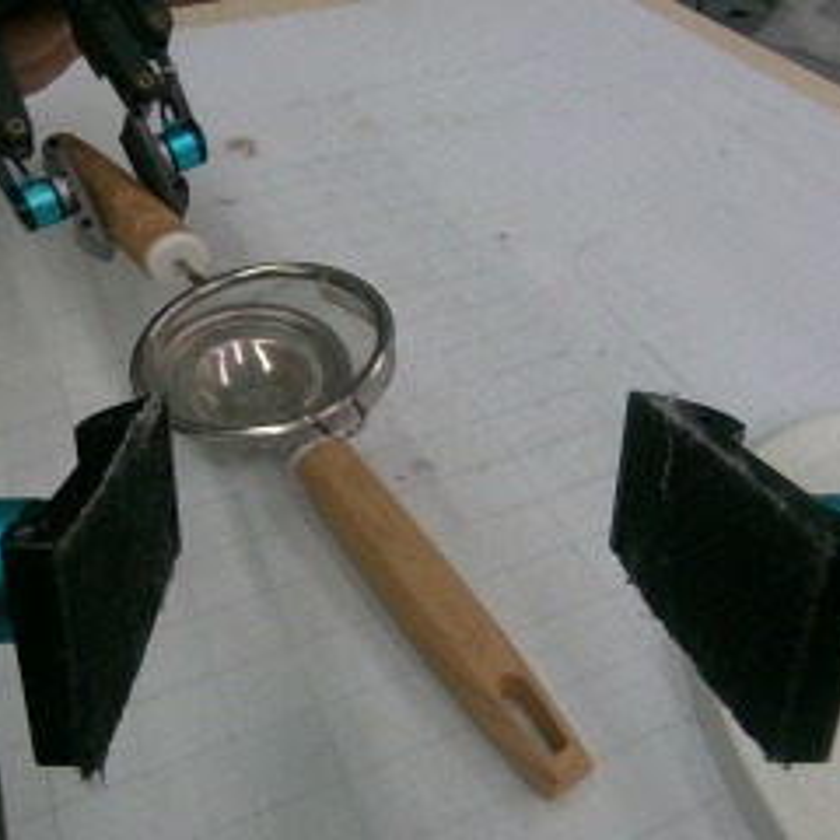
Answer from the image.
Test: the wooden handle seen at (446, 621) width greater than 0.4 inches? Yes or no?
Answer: yes
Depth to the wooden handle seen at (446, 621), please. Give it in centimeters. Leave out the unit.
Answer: 20.8
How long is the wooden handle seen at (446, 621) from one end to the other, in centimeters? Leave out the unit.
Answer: 11.7
